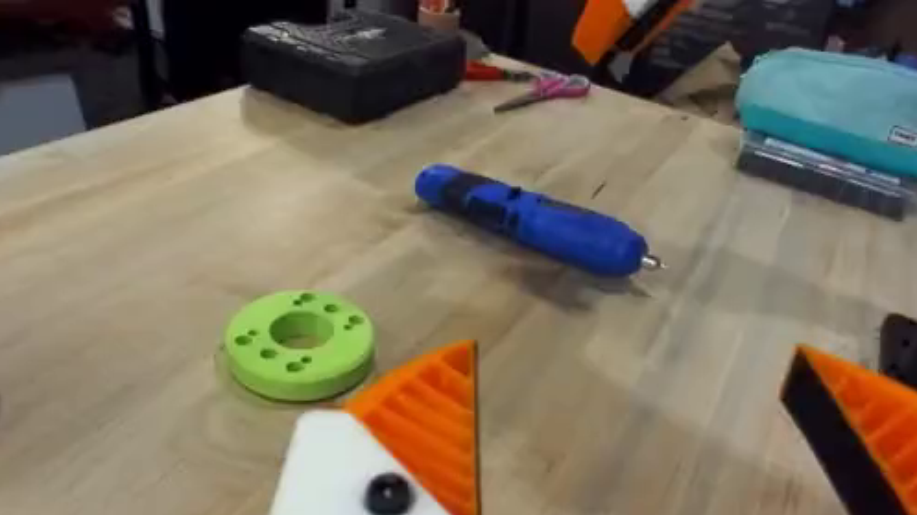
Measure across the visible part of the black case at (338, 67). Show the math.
True size ≈ 26.4 cm
Opposite edges: (244, 67), (464, 67)
Size in pixels = 464 - 244 = 220 px
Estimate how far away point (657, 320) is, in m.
0.507
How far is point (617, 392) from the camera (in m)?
0.434
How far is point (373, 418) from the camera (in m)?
0.157
